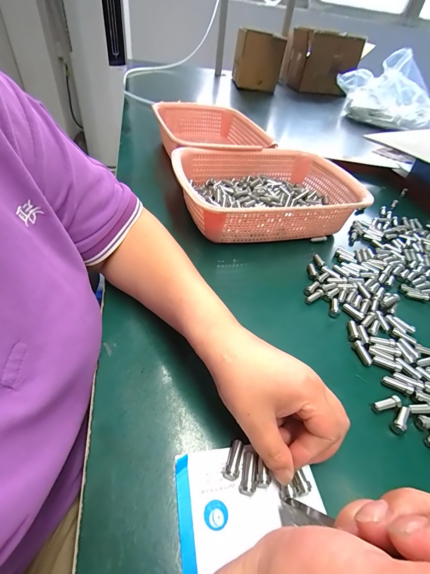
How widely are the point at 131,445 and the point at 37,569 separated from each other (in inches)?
7.71

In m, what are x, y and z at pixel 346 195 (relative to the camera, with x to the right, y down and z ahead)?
(0.226, -0.158, 0.492)

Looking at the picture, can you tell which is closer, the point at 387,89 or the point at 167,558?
the point at 167,558

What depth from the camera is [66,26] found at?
76.30 inches

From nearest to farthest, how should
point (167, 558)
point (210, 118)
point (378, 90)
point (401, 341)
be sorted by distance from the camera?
point (167, 558) → point (401, 341) → point (210, 118) → point (378, 90)

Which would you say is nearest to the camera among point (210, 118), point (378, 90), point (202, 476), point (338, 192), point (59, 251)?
point (202, 476)

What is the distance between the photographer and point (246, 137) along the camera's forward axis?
28.47 inches

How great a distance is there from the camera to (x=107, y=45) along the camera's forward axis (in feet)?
6.320

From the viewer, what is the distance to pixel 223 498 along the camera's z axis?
206 mm

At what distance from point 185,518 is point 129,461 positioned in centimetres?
5.5

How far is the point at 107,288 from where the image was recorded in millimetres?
338

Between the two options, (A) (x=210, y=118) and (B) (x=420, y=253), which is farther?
(A) (x=210, y=118)

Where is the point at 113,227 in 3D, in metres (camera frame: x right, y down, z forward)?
(-0.102, -0.060, 0.288)

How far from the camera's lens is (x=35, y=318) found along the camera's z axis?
207 mm

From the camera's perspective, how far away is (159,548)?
0.183 m

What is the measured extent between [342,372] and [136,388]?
210 millimetres

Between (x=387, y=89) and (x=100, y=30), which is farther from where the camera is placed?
(x=100, y=30)

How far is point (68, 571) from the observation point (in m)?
0.278

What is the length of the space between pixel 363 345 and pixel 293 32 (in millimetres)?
1994

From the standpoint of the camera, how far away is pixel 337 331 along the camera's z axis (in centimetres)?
33.7

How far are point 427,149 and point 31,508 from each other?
100.1 centimetres

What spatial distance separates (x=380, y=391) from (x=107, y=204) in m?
0.326

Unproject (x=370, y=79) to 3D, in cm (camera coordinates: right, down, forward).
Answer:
(62.5, -83.2, 114.9)
